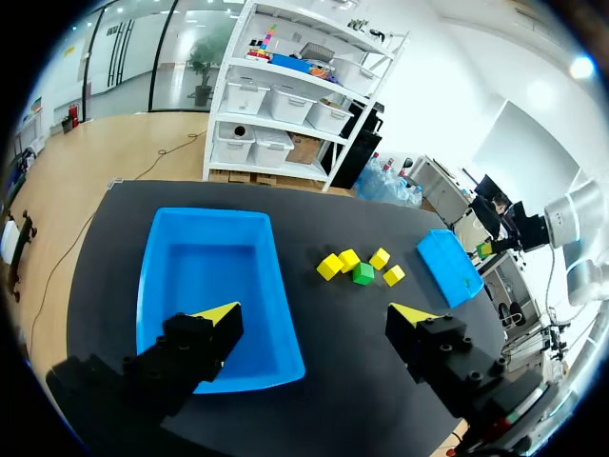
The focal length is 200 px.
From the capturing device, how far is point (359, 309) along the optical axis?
1.074ft

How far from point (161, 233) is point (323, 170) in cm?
175.6

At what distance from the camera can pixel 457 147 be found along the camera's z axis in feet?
7.716

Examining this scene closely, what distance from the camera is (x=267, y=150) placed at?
1407mm

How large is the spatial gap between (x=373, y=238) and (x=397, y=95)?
2042mm

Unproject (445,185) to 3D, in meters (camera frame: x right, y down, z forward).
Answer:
(1.909, -0.690, 2.390)

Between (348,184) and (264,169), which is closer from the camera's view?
(264,169)

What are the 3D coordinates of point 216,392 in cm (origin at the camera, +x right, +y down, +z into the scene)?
(-9.3, 15.3, 12.9)

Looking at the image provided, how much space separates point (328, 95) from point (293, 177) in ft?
2.877

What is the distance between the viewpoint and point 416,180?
9.075ft

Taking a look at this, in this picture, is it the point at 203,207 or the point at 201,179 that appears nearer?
the point at 203,207

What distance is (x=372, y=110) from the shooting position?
1.521 meters

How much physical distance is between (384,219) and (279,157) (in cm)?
117.9

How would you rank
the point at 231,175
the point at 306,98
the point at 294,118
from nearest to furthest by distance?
the point at 306,98
the point at 294,118
the point at 231,175

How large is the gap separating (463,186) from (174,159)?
3.344 meters

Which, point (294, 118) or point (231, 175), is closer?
point (294, 118)

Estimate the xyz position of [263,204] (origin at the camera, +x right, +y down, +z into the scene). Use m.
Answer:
(-0.105, -0.059, 0.404)

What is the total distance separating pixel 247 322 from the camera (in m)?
0.241

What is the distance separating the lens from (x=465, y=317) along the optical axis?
43.0 cm

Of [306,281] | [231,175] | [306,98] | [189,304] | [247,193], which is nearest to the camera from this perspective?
[189,304]

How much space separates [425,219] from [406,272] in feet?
1.296

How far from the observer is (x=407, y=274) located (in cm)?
44.7

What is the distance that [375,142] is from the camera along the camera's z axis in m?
1.698
